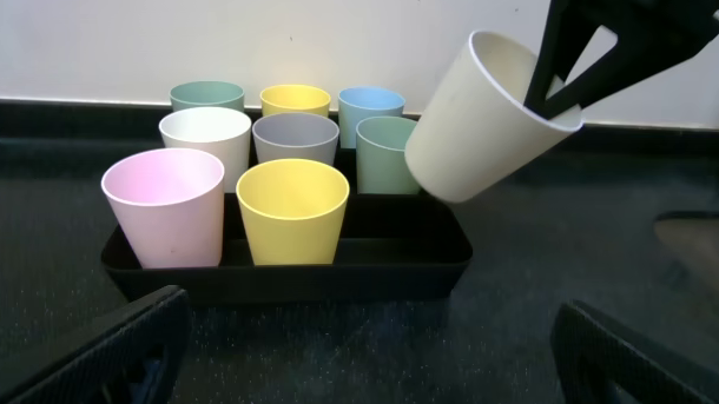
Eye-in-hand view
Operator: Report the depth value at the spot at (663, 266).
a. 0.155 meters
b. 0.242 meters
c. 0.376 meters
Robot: c. 0.376 meters
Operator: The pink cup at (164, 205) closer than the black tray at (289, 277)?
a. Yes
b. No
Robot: a. Yes
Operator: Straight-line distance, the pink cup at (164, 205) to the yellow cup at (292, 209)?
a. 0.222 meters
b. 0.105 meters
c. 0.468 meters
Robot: b. 0.105 meters
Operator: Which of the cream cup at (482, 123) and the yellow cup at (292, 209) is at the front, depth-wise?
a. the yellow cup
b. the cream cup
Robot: b. the cream cup
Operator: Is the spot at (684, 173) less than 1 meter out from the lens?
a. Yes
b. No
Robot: a. Yes
